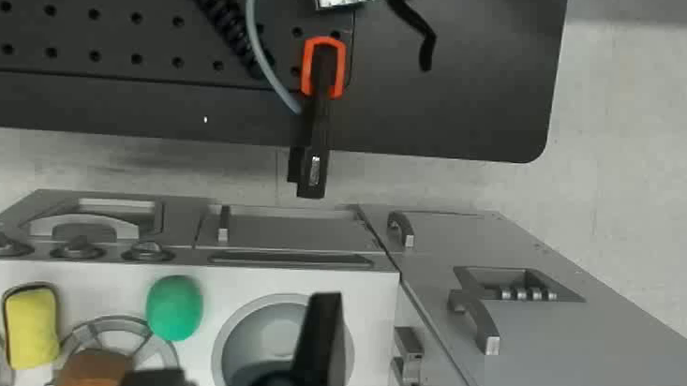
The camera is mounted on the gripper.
[request] Depth ordering question: the black table at 447,101 in front of point 579,112 relative to the camera? Return JSON.
[reply] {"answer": true}
[request] Depth ordering question: point 26,284 in front of point 275,46 relative to the camera? Return JSON.
[reply] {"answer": false}
[request] For this image, determine the depth of point 613,66. Measure in m. Return JSON.
[reply] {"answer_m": 1.26}
[request] Would you say point 605,183 lies more than 0.71m from where the camera is? Return JSON.
[reply] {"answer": true}
[request] how far away is point 586,31 from the camera in this shot
Measure in m. Return JSON.
[reply] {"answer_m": 1.24}
[request] What distance separates point 586,31 from point 275,46 (m)? Return JSON.
[reply] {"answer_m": 0.91}
[request] how far away is the black table at 447,101 from point 26,284
Measure in m. Return JSON.
[reply] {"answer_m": 0.49}
[request] How far from the camera would you say point 17,149 is (m)? Return JSON.
[reply] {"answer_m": 1.16}
